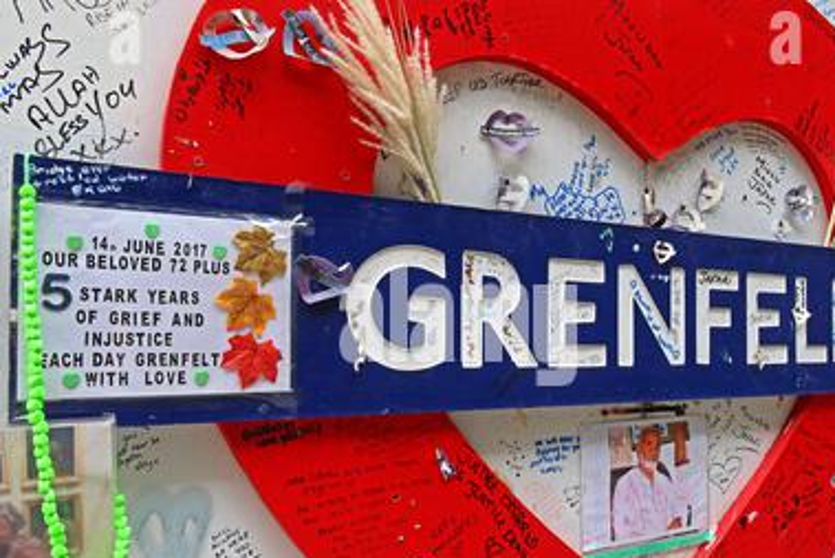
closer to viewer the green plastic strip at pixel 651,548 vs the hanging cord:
hanging cord
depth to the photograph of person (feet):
7
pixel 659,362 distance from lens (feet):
7
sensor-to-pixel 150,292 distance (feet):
5
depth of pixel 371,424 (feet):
6
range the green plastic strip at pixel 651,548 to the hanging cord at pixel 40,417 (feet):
3
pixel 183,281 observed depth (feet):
5
